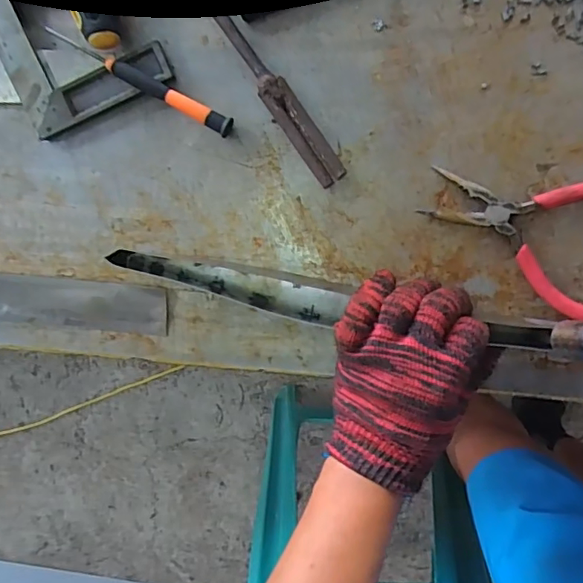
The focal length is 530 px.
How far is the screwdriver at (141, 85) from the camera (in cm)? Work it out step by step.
Edge pixels: (43, 28), (233, 127)
True size across the view ~ 15.3 cm
Apparent size = sqrt((233 - 43)**2 + (127 - 28)**2) = 214 px
Depth = focal length * true size / apparent size = 530 * 15.3 / 214 = 37.9 cm
